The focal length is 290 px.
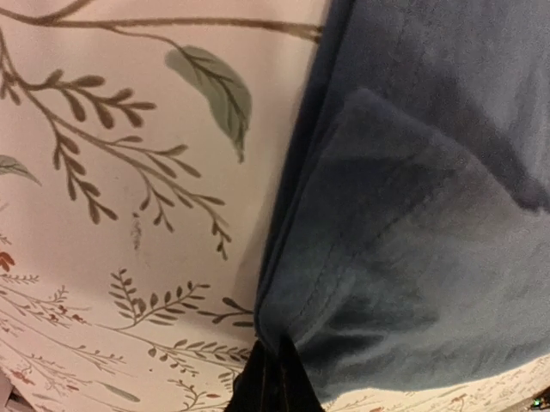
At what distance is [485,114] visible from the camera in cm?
6.0

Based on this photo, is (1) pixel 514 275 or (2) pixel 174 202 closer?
(2) pixel 174 202

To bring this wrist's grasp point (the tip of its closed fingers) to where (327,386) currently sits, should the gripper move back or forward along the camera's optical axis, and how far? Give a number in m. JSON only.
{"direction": "forward", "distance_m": 0.019}

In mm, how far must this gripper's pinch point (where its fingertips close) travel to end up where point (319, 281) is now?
34

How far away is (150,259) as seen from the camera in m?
0.075

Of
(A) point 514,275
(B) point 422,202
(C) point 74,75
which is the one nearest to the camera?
(C) point 74,75

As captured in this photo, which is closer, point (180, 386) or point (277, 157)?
point (277, 157)

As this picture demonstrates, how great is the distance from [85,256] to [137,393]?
0.095 m

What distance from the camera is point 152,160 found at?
62 millimetres

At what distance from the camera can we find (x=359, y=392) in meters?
0.131

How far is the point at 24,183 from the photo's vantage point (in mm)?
61

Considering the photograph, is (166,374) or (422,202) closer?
(422,202)

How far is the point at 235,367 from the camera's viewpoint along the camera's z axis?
0.105m

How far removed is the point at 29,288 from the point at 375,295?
0.123m

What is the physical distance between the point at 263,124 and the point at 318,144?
0.013 metres

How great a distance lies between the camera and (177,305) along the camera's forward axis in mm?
85

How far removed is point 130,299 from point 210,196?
0.156 ft

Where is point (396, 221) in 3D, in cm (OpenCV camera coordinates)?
(3.3, 0.5, 7.4)

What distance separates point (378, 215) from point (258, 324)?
5.0cm

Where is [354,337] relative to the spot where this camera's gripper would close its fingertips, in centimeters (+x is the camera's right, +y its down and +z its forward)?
(2.9, -0.3, 0.1)

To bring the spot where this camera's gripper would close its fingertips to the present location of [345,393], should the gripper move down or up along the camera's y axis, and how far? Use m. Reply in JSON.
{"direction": "down", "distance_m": 0.048}

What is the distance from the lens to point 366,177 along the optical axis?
6.8cm

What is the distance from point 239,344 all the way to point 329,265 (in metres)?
0.047

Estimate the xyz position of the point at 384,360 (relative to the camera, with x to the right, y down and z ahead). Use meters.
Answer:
(0.049, 0.069, 0.109)

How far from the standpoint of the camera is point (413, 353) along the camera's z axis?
0.111 meters

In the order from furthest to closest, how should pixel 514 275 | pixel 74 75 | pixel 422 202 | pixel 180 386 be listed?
pixel 180 386, pixel 514 275, pixel 422 202, pixel 74 75

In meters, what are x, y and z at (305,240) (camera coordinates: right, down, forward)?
(0.009, 0.010, 0.075)
